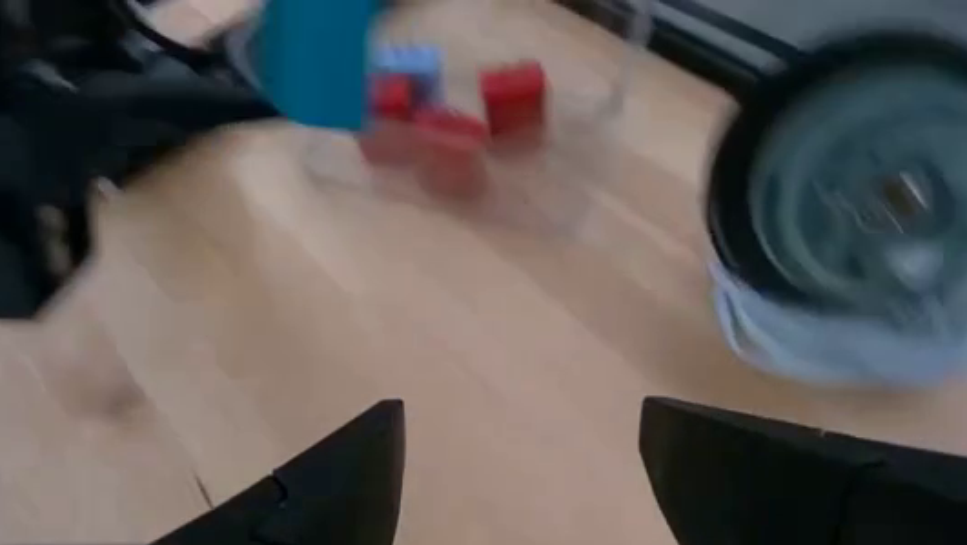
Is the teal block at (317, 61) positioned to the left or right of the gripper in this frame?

left

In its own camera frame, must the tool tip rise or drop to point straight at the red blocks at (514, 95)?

up

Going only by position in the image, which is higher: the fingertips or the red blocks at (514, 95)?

the red blocks at (514, 95)

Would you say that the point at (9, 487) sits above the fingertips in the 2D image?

no

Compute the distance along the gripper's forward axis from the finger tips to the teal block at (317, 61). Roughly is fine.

around 2 inches

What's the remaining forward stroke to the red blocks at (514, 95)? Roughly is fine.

around 14 inches

